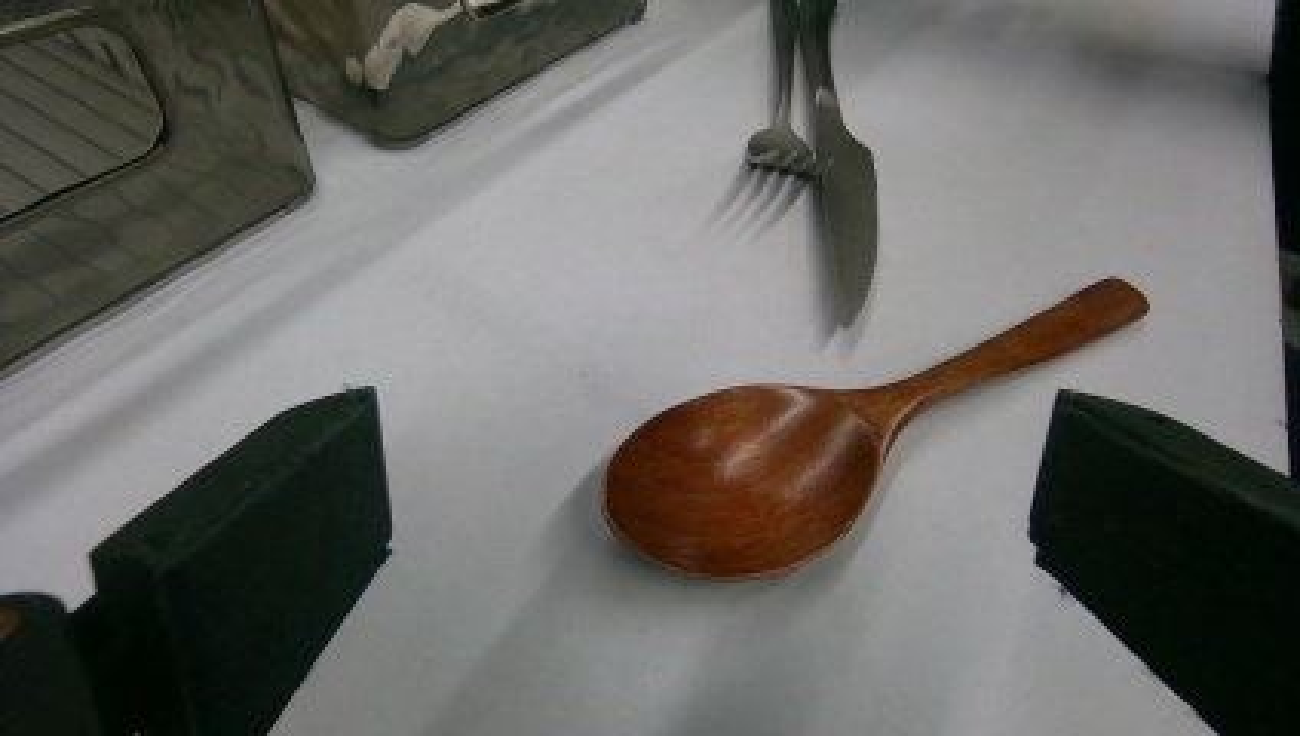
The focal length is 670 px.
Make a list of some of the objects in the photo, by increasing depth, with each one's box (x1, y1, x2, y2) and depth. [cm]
brown wooden spoon: [601, 279, 1147, 580]; 13.6 cm
gray translucent plastic container: [0, 0, 313, 368]; 19.5 cm
gray translucent plastic container: [267, 0, 647, 147]; 19.6 cm
silver metal knife: [800, 0, 880, 328]; 23.1 cm
silver metal fork: [748, 0, 816, 175]; 24.1 cm

